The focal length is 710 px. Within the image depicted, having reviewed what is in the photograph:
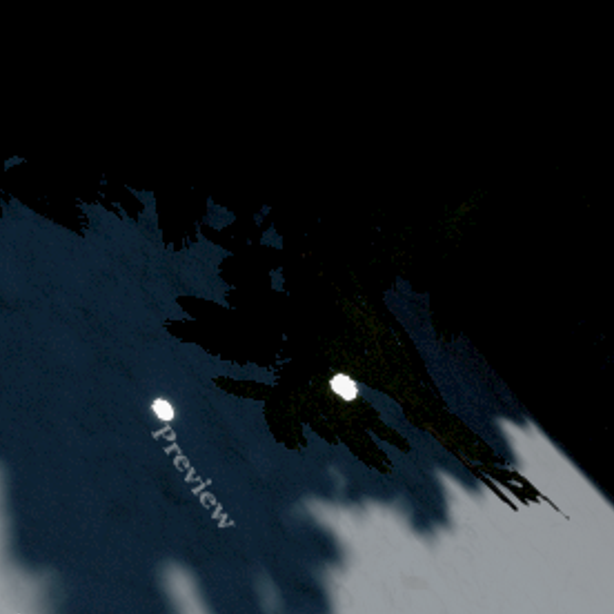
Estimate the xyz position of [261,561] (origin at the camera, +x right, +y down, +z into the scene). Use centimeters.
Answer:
(-25, 128, 370)

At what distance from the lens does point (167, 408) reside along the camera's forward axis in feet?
9.90

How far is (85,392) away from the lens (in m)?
3.71

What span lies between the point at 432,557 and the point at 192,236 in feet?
8.34

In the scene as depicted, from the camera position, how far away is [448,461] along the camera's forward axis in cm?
520

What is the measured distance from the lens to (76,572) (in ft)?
10.1

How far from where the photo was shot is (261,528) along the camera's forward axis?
3.84 metres

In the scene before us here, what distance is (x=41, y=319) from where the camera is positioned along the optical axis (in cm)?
384

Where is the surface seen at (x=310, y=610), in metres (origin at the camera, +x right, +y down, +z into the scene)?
(0.00, 1.50, 3.69)

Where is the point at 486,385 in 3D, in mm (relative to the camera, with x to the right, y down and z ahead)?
(1478, 649, 6245)

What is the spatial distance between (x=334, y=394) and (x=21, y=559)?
1.62m

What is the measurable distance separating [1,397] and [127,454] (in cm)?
70

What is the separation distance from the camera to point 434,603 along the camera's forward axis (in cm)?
423

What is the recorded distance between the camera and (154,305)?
4.47m

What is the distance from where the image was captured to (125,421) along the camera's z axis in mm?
3760
